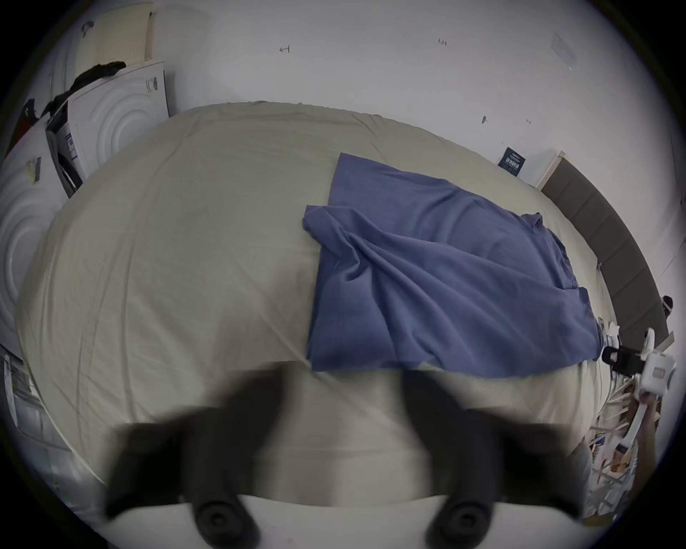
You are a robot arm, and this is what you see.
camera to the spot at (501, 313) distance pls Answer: Its depth is about 0.180 metres.
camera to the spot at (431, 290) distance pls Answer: Its depth is about 0.180 metres.
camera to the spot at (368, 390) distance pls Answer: Its depth is about 0.133 metres.
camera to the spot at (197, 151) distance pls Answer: Its depth is about 0.281 metres.
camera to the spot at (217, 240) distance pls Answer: Its depth is about 0.182 metres.
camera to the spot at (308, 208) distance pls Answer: Its depth is about 0.228 metres.
